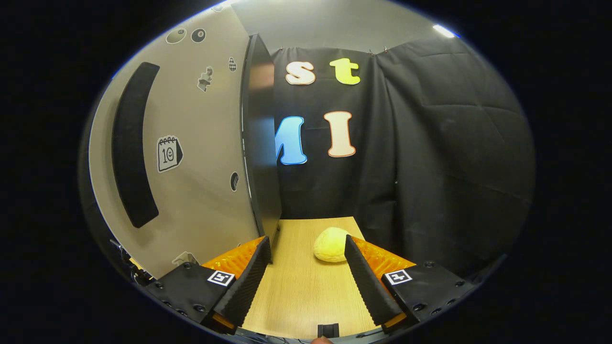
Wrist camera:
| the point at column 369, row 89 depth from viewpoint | 80 cm |
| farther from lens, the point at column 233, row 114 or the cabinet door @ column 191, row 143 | the point at column 233, row 114 |
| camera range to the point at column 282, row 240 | 62 cm |
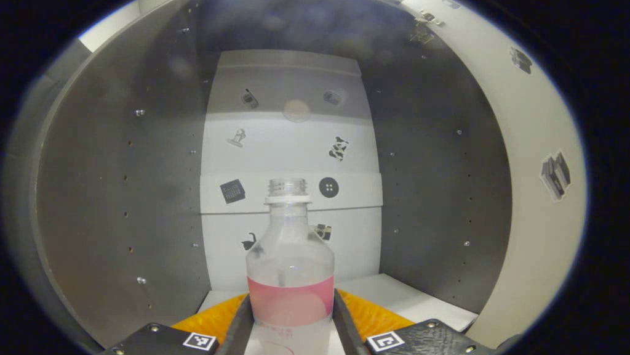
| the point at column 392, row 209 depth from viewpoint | 37 cm |
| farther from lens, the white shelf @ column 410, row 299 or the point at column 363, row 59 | the point at column 363, row 59 |
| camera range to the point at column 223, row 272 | 29 cm |
